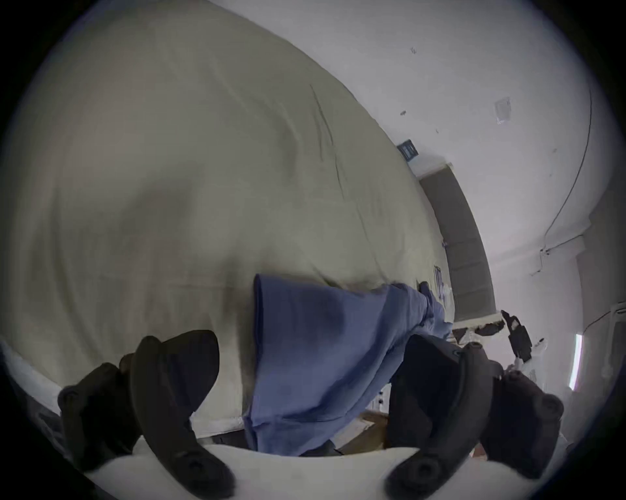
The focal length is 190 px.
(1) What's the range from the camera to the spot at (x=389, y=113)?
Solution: 884 millimetres.
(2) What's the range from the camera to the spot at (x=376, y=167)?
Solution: 457 millimetres.
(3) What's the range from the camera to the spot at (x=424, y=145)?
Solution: 1061 millimetres.
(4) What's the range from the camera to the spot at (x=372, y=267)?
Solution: 275 millimetres.
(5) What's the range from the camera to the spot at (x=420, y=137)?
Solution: 1006 millimetres.
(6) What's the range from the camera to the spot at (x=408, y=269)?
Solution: 412 millimetres.
